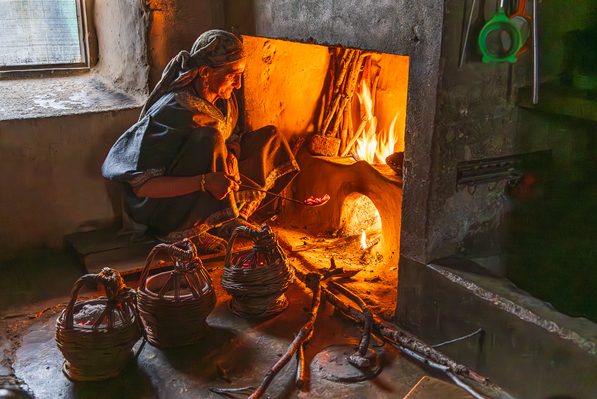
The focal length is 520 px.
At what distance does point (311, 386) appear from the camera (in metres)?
2.38

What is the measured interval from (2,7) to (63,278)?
7.05 ft

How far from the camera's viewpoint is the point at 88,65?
168 inches

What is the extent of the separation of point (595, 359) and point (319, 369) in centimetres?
116

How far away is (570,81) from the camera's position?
96.2 inches

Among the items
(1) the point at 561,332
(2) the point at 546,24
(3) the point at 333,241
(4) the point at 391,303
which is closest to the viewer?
(1) the point at 561,332

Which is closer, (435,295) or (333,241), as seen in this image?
(435,295)

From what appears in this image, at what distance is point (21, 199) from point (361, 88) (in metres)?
2.63

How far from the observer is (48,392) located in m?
2.31

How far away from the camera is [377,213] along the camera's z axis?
4.10 metres

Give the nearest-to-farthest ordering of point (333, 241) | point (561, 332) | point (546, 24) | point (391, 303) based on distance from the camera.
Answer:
1. point (561, 332)
2. point (546, 24)
3. point (391, 303)
4. point (333, 241)

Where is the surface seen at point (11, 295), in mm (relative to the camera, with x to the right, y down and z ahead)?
(-1705, 573, 3119)

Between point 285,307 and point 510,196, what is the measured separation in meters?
1.36

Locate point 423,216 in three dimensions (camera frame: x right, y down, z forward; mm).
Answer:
(597, 82, 2506)

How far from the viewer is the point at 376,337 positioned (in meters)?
2.74

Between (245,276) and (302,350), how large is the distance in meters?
0.48

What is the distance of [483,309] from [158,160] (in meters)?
2.02

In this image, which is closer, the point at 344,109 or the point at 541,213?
the point at 541,213

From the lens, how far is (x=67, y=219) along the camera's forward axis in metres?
3.63

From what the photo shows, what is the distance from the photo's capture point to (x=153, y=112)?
10.6 feet

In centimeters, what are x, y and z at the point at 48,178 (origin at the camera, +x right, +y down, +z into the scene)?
(-167, -14, 351)

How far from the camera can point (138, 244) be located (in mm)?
3477

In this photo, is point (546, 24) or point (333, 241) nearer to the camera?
point (546, 24)
